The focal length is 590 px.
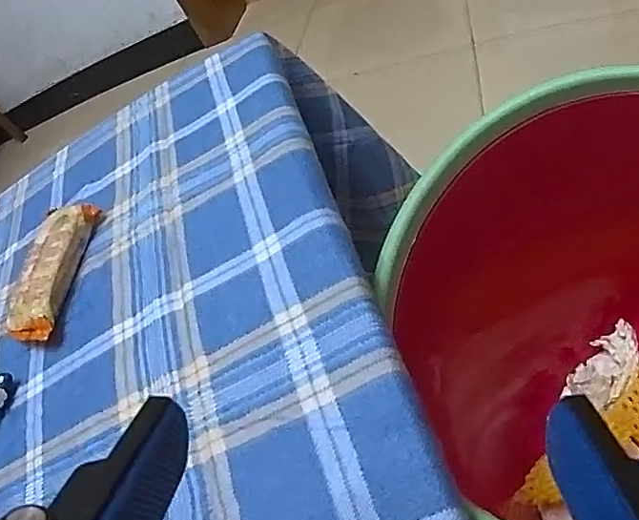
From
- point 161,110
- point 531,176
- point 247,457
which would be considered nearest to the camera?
point 247,457

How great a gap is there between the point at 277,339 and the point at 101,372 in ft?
0.333

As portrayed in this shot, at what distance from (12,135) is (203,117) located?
2286mm

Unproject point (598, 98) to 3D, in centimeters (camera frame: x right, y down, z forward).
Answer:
(14.6, -8.5, 27.6)

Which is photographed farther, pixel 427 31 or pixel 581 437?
pixel 427 31

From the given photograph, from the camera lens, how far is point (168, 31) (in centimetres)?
192.3

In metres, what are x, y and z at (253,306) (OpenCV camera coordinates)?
(-0.029, 0.020, 0.255)

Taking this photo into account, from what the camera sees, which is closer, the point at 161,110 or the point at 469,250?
the point at 469,250

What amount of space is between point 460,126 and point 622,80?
904mm

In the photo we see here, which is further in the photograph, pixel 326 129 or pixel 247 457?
pixel 326 129

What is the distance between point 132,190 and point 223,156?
0.072 metres

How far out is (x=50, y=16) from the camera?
189.3cm

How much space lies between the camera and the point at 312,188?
287 millimetres

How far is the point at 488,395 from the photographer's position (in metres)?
0.381

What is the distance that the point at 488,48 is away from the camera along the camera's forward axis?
1.270 m

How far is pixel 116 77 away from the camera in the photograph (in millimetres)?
2095

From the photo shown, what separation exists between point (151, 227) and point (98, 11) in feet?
6.262

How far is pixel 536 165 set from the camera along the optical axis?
30.8 cm

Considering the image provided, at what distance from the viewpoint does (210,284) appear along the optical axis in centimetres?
27.6

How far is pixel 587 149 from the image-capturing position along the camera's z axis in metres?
0.299

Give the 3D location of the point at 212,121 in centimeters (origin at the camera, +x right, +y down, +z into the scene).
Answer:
(-7.3, -9.2, 38.2)

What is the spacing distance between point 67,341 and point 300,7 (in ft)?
5.879

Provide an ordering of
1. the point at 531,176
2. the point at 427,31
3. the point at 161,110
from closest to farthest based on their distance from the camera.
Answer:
the point at 531,176 → the point at 161,110 → the point at 427,31
